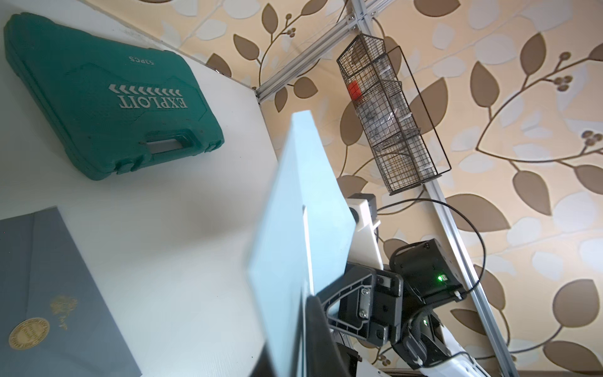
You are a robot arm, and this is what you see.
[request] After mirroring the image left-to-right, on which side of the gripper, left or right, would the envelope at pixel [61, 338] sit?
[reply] right
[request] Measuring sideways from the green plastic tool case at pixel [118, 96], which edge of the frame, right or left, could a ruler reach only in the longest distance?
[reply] right
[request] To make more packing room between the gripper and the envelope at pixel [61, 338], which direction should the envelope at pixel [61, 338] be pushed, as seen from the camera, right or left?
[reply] left
